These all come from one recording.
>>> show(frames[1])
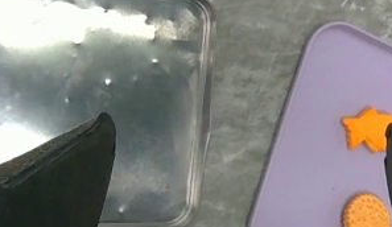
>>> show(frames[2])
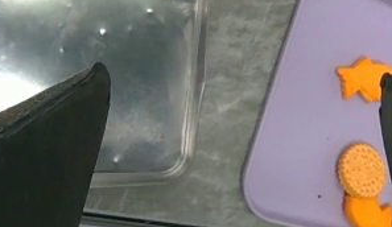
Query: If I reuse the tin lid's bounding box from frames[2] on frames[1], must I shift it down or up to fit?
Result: down
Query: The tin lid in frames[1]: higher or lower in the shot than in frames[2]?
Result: lower
